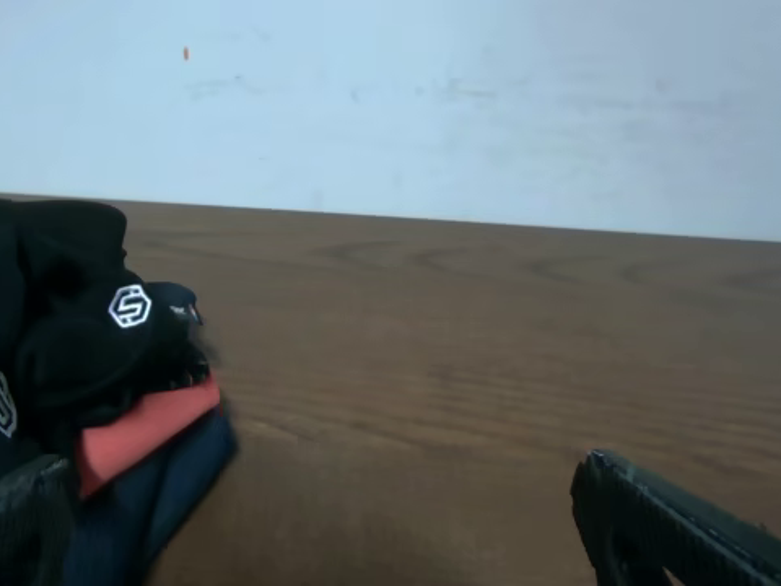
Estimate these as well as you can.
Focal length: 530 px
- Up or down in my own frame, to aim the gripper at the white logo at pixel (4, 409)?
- Down
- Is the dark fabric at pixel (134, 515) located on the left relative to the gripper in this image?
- Yes
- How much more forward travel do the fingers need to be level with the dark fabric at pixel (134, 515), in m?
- About 0.089 m
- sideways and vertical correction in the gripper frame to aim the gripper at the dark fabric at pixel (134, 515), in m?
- 0.082 m to the left, then 0.111 m down
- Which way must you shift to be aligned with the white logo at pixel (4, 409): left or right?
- Left
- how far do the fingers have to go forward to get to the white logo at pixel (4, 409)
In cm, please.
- About 6.4 cm
